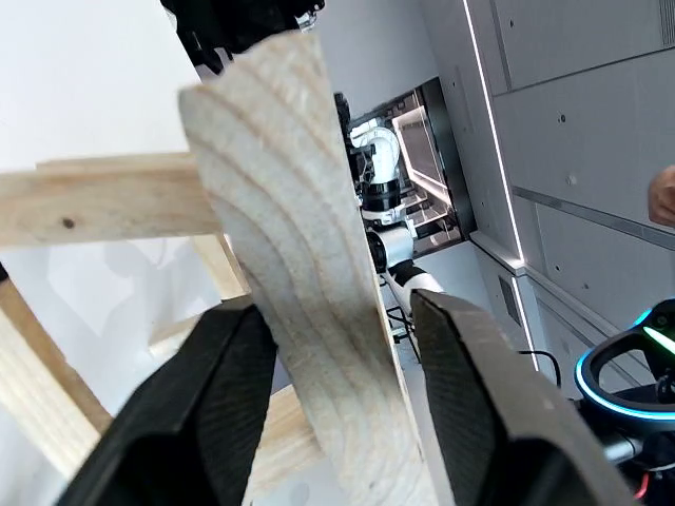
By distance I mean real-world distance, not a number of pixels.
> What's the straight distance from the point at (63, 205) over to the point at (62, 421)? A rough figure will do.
0.08 m
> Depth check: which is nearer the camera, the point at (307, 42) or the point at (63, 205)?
the point at (307, 42)
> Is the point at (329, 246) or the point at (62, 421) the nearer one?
the point at (329, 246)
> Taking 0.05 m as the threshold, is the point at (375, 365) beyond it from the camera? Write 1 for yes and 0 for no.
1
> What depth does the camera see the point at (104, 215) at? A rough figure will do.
0.09 m
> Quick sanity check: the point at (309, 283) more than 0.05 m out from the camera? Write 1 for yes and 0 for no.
1
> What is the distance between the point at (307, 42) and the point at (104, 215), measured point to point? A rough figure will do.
0.07 m
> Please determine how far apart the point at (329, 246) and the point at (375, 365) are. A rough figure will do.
0.03 m
